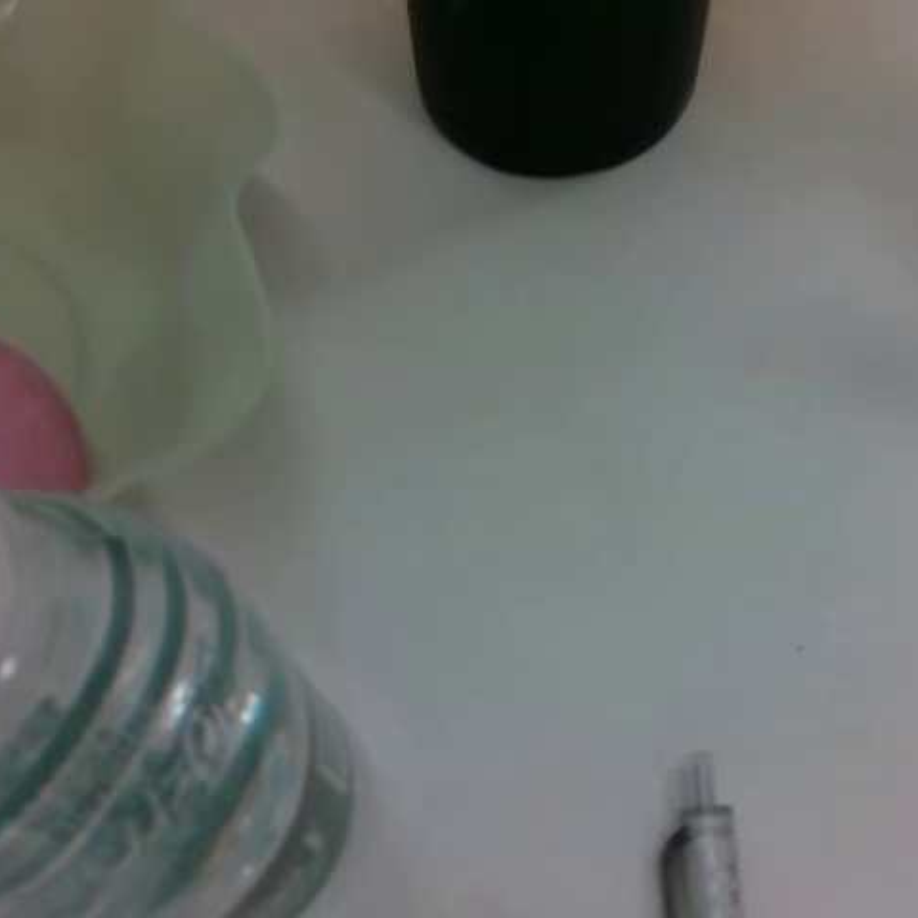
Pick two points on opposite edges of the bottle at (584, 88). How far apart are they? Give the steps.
True span ≈ 7.3 cm
Endpoints: (421, 88), (693, 88)
Span in the image = 693 - 421 = 272 px
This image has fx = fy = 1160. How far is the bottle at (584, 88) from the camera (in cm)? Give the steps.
Depth = focal length * true span / span in the image = 1160 * 7.3 / 272 = 31.1 cm
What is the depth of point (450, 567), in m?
0.274
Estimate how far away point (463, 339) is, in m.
0.297
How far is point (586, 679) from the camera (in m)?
0.261
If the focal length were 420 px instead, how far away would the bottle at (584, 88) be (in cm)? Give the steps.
Depth = focal length * true span / span in the image = 420 * 7.3 / 272 = 11.3 cm
